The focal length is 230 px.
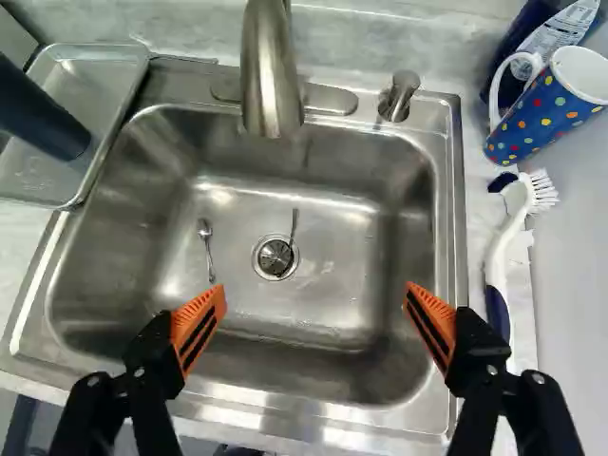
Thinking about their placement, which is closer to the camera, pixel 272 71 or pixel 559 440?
pixel 559 440

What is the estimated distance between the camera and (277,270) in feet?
1.714

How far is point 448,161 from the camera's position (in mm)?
366

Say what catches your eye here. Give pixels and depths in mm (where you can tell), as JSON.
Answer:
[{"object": "dotted mug", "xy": [547, 112], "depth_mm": 262}, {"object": "metal tray", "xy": [100, 70], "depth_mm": 418}, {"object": "brush", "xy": [503, 246], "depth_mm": 315}, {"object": "sink", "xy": [313, 328], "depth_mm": 475}, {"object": "worktop", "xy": [476, 181], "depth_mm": 358}, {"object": "dark cup", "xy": [38, 112]}]

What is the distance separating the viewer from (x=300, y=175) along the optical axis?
0.524 m

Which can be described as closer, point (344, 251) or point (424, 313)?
point (424, 313)

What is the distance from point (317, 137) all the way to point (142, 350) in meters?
0.401

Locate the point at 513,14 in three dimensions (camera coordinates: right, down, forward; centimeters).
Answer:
(30.4, -33.6, 32.4)

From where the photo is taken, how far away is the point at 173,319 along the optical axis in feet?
0.429

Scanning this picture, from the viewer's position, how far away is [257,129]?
179mm

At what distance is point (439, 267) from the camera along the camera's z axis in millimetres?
319

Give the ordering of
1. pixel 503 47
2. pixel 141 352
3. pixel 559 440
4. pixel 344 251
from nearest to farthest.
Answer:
pixel 559 440
pixel 141 352
pixel 503 47
pixel 344 251

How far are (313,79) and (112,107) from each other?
14.17 inches

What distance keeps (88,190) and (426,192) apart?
53.5 cm

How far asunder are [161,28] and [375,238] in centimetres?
56.8

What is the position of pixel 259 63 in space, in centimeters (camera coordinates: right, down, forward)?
(-3.9, -12.8, 16.7)

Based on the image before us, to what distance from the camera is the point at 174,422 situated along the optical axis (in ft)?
0.889

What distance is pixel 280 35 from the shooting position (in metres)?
0.171
